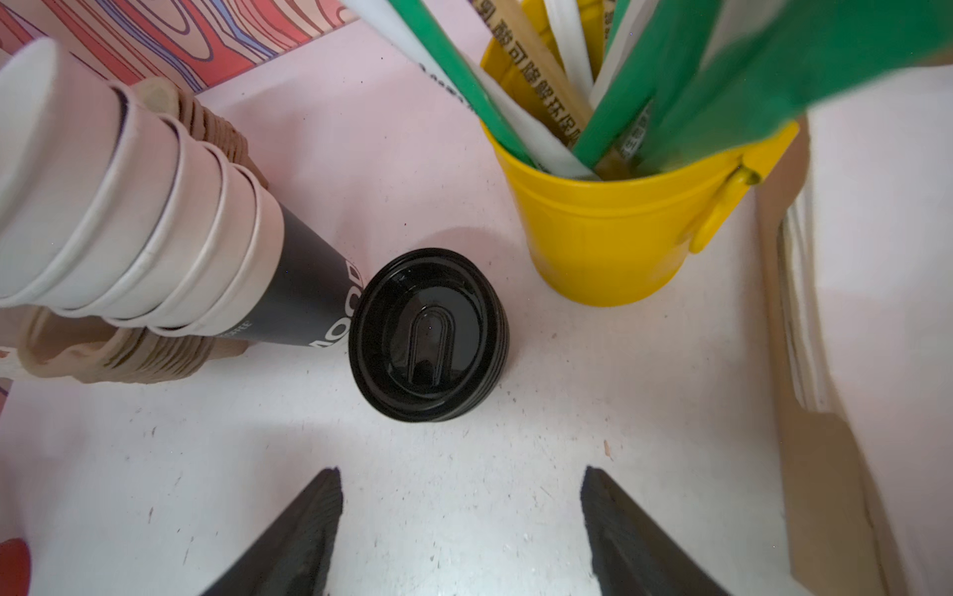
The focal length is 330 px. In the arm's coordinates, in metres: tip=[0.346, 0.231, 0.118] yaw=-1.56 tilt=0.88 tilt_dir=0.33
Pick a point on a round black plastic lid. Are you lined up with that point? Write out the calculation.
Round black plastic lid: at (428, 342)
Going straight down, the gripper lands at: (528, 460)
Offset right in the image ≈ -0.050 m
Offset up in the image ≈ 0.061 m
Image right, in the arm's axes = (cos(yaw), sin(yaw)) = (cos(-1.56), sin(-1.56)) = (0.011, -1.000)
Image up, in the arm's axes = (-sin(yaw), cos(yaw)) = (1.000, 0.011)
Move = offset right · image right + offset up · image up = -0.050 · (0.011, -1.000) + 0.061 · (1.000, 0.011) = (0.060, 0.051) m
Goal = tip + move = (0.346, 0.231) + (0.060, 0.051) = (0.406, 0.282) m
Length of the move = √(0.060² + 0.051²) = 0.079 m
Lined up (within 0.02 m)? 0.079 ≥ 0.02, so no
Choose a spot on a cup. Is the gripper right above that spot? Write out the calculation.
Cup: at (77, 139)
Going straight down, the gripper lands at: (528, 460)
Offset right in the image ≈ -0.113 m
Offset up in the image ≈ 0.097 m
Image right, in the arm's axes = (cos(yaw), sin(yaw)) = (cos(-1.56), sin(-1.56)) = (0.011, -1.000)
Image up, in the arm's axes = (-sin(yaw), cos(yaw)) = (1.000, 0.011)
Move = offset right · image right + offset up · image up = -0.113 · (0.011, -1.000) + 0.097 · (1.000, 0.011) = (0.096, 0.114) m
Goal = tip + move = (0.346, 0.231) + (0.096, 0.114) = (0.442, 0.345) m
Length of the move = √(0.096² + 0.114²) = 0.149 m
Lined up (within 0.02 m)? 0.149 ≥ 0.02, so no
